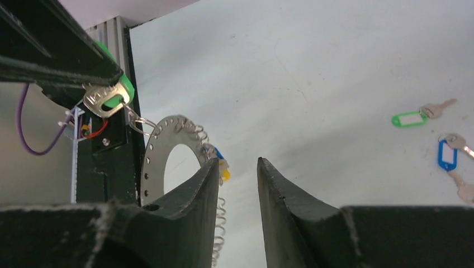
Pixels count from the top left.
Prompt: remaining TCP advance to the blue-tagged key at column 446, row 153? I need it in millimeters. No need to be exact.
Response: The axial distance from the jaws to the blue-tagged key at column 446, row 153 is 115mm.

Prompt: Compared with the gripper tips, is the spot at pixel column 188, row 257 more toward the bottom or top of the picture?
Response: The spot at pixel column 188, row 257 is closer to the bottom edge than the gripper tips.

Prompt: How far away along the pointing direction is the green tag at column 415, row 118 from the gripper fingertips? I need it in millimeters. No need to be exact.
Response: Along where the gripper points, the separation between its tips and the green tag at column 415, row 118 is 174mm.

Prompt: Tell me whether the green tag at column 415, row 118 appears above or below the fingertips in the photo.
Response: The green tag at column 415, row 118 appears above the fingertips in the photo.

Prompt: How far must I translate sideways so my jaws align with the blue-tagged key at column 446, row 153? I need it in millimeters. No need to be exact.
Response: To be in line with the blue-tagged key at column 446, row 153, the fingertips should slide 298mm right.

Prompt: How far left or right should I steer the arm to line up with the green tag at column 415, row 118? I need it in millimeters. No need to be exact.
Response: Taken left-right from the claw, the green tag at column 415, row 118 is located 276mm right.

